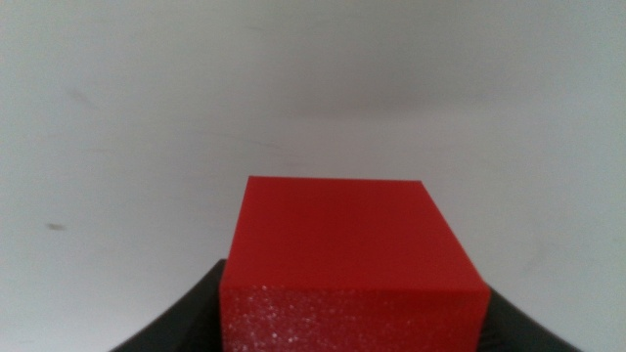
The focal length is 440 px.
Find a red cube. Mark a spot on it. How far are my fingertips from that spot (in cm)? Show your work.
Where the fingertips would meet: pixel (333, 297), depth ≈ 11.9 cm
Red cube: pixel (350, 278), depth ≈ 8.2 cm
Forward = object depth - fingertip depth = 8.2 - 11.9 = -3.7 cm
Right of the fingertips ≈ 0.1 cm
Down from the fingertips ≈ -1.4 cm
Total distance = √(forward² + right² + down²) = √((-3.7)² + 0.1² + (-1.4)²) = 4.0 cm
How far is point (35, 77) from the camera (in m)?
0.168
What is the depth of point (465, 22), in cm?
16.3
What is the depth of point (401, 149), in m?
0.179
